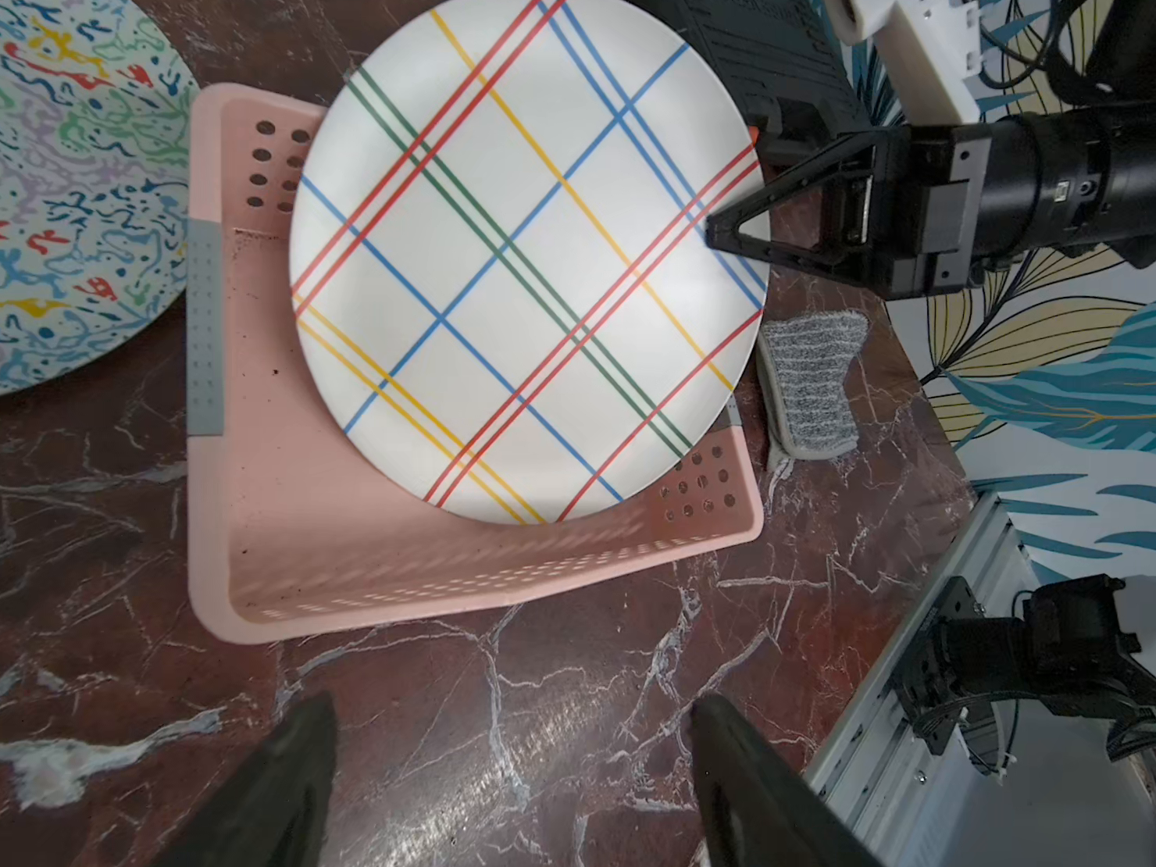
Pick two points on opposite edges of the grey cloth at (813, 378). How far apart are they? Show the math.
Real size ~ 13.1 cm
Edges: (811, 312), (817, 459)
Size in pixels = sqrt((817 - 811)**2 + (459 - 312)**2) = 147 px
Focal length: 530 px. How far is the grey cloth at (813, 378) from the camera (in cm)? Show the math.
Distance = focal length * real size / size in pixels = 530 * 13.1 / 147 = 47.2 cm
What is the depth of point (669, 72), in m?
0.256
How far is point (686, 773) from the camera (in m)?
0.334
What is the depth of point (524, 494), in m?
0.307
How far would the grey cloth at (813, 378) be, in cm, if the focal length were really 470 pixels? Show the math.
Distance = focal length * real size / size in pixels = 470 * 13.1 / 147 = 41.9 cm
